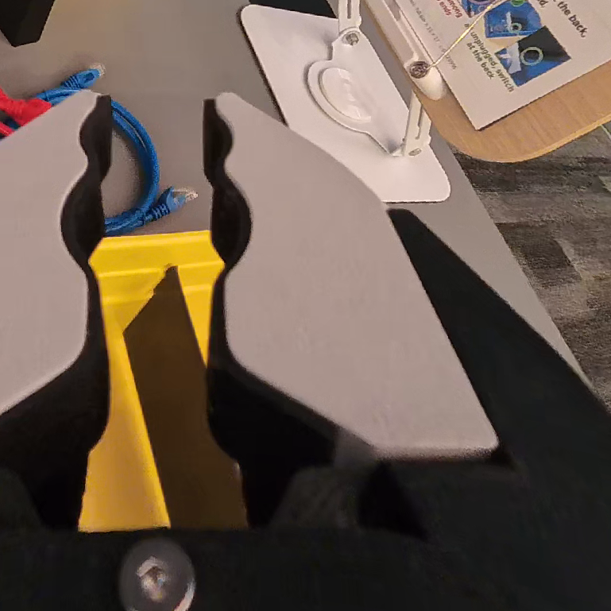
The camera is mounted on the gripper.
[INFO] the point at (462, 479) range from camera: 7.2 cm
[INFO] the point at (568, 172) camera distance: 244.8 cm
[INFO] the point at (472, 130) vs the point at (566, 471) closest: the point at (566, 471)
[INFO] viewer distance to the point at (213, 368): 7.7 cm
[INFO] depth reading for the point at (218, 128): 11.1 cm
